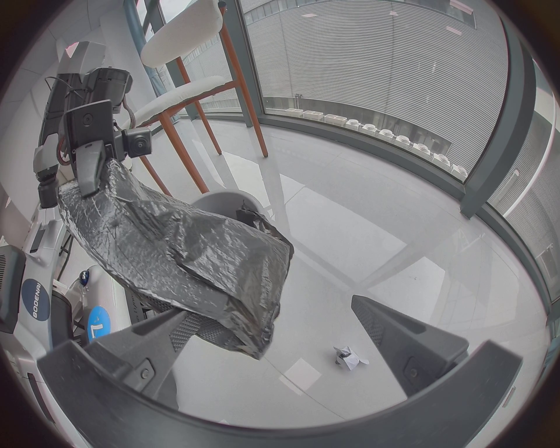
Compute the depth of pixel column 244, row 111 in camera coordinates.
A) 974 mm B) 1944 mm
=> A)
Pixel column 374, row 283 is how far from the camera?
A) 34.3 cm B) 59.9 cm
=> A)
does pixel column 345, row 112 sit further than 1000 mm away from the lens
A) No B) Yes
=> A)
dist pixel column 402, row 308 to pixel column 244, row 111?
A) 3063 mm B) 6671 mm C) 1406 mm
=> C)
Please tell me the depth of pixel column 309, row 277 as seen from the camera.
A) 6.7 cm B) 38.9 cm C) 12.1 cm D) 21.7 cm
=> B)
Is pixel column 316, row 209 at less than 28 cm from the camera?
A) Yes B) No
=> B)
